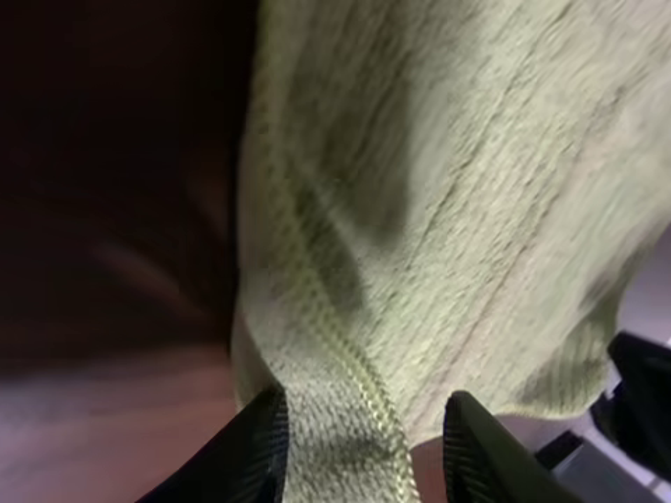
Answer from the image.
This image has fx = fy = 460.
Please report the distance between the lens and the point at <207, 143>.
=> 0.076 m
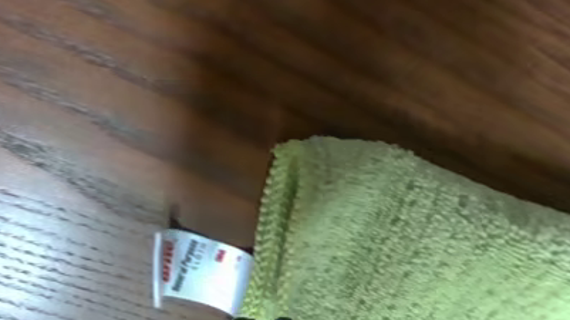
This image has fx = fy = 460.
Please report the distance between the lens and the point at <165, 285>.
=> 0.137 m
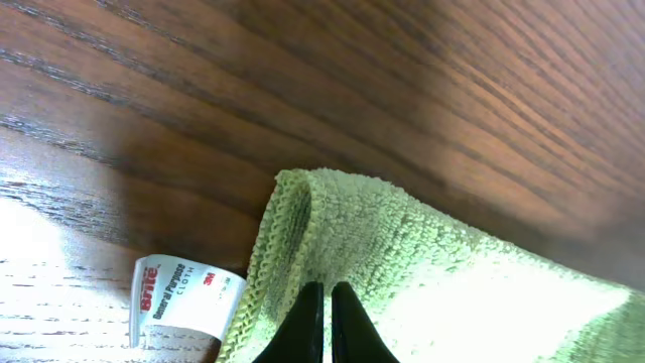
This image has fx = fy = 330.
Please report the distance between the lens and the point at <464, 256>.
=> 0.130 m
